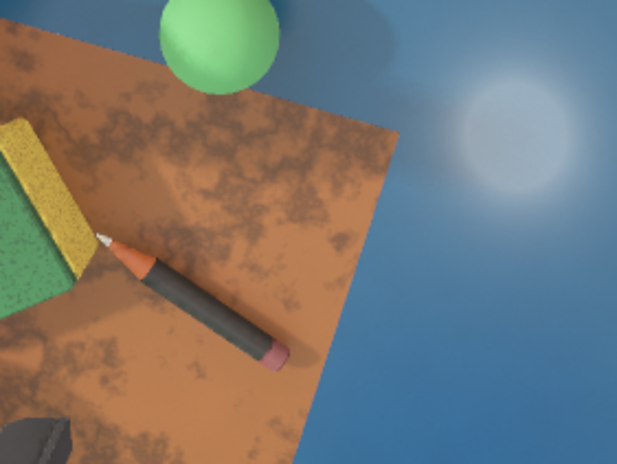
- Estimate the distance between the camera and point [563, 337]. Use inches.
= 17.3
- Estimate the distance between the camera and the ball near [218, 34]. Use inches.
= 13.9
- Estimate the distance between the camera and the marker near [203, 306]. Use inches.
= 17.0
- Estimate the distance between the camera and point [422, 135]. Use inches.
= 16.0
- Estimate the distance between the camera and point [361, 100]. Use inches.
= 15.8
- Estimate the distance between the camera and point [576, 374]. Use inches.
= 17.6
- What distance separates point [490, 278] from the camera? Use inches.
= 16.9
